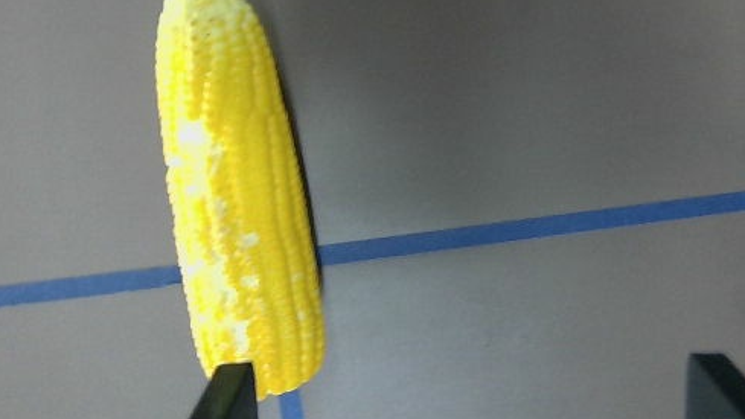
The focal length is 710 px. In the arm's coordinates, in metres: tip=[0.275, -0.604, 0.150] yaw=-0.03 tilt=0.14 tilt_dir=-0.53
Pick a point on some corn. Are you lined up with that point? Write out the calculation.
Corn: at (243, 232)
Where the gripper would land: (397, 189)
Offset right in the picture ≈ -0.062 m
Offset up in the picture ≈ 0.000 m
Picture right, in the arm's axes = (cos(yaw), sin(yaw)) = (cos(-0.03), sin(-0.03)) = (1.000, -0.030)
Picture up, in the arm's axes = (-sin(yaw), cos(yaw)) = (0.030, 1.000)
Move = offset right * picture right + offset up * picture up = -0.062 * (1.000, -0.030) + 0.000 * (0.030, 1.000) = (-0.062, 0.002) m
New position = tip + move = (0.275, -0.604) + (-0.062, 0.002) = (0.213, -0.602) m
Distance to move = sqrt((-0.062)^2 + 0.002^2) = 0.062 m
Lined up (within 0.02 m)? 0.062 >= 0.02, so no
